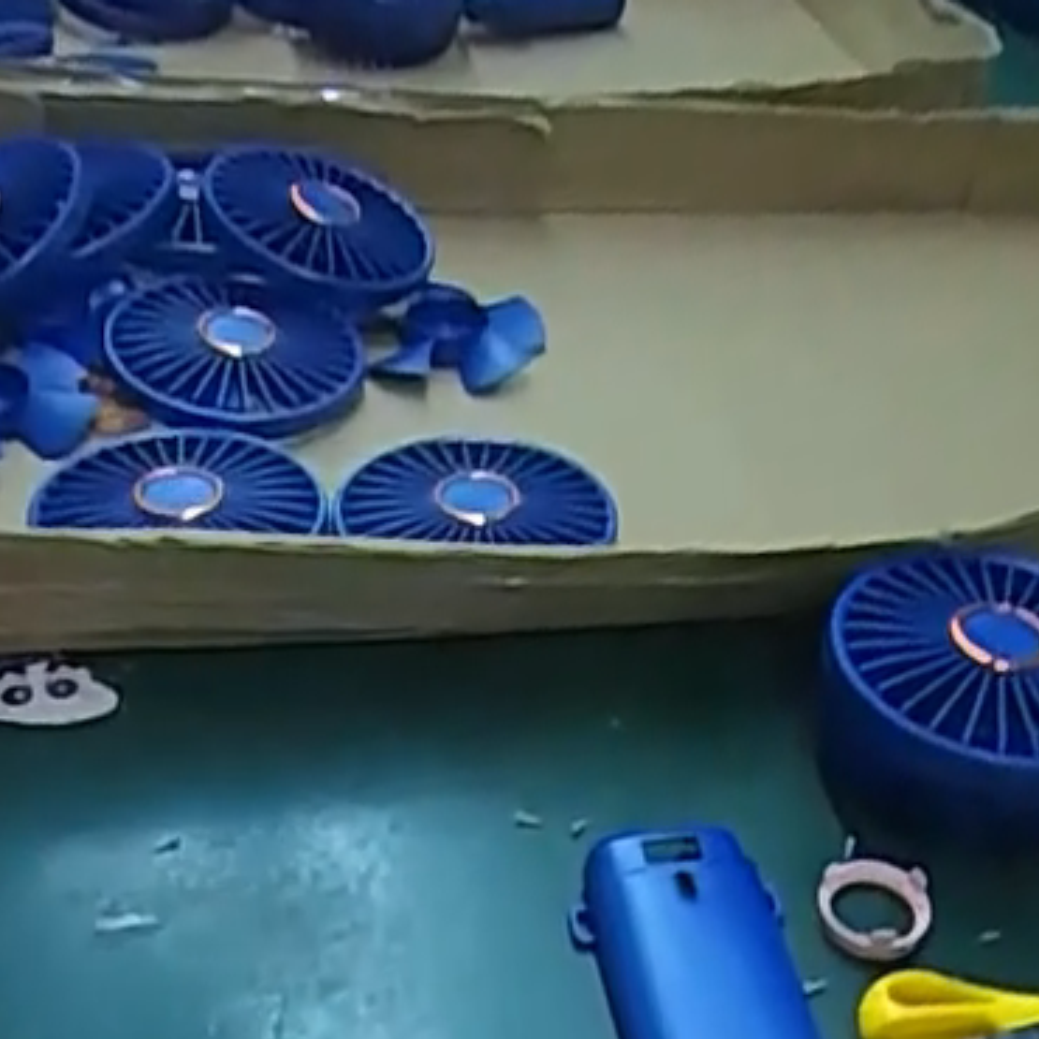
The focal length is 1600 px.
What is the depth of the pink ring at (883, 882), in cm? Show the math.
Endpoints: (817, 910), (932, 910)
True size: about 2.9 cm
Size in the image = 932 - 817 = 115 px
Distance from the camera = focal length * true size / size in the image = 1600 * 2.9 / 115 = 40.3 cm
